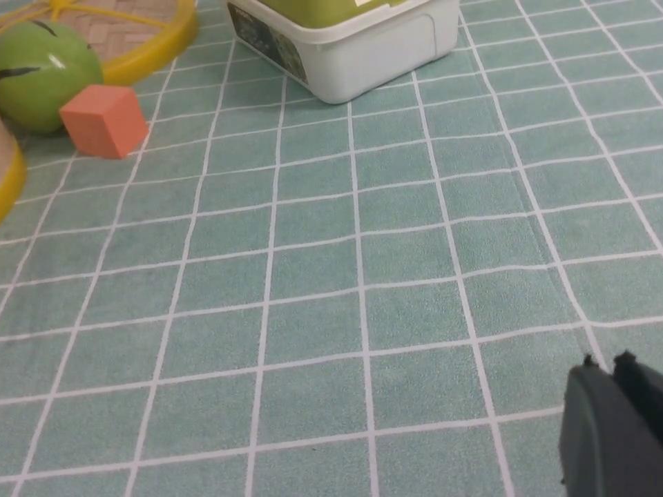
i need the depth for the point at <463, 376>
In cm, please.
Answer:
Looks like 25.9cm.
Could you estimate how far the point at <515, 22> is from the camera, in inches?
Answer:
Depth: 19.4in.
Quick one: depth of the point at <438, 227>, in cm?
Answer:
33.2cm or so.
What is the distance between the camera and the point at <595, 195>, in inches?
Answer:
I'd estimate 12.9in.
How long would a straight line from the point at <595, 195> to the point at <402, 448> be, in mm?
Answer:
roughly 178mm
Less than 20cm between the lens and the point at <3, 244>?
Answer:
no
